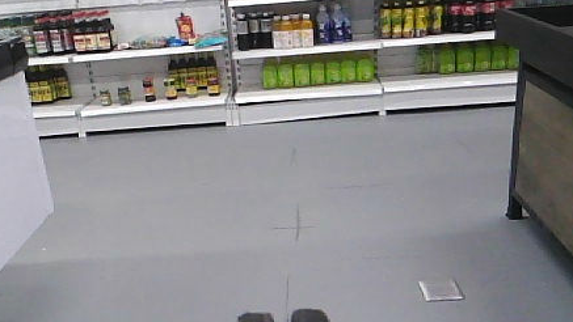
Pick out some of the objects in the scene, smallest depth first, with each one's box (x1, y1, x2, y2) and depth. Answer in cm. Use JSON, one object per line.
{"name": "white store shelf", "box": [232, 38, 380, 60], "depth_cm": 385.8}
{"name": "green bottle", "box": [438, 43, 456, 75], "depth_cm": 397.9}
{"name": "green bottle", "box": [311, 56, 326, 85], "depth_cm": 400.3}
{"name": "green bottle", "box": [325, 58, 342, 84], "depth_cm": 402.1}

